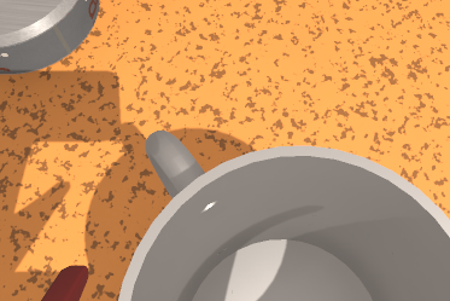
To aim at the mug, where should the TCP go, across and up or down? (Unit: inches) right: 0.5 in; down: 3.3 in
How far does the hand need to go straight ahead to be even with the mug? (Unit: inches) approximately 3.9 in
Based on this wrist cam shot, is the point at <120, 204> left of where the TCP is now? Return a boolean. true
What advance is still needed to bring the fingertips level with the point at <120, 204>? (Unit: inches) approximately 4.9 in
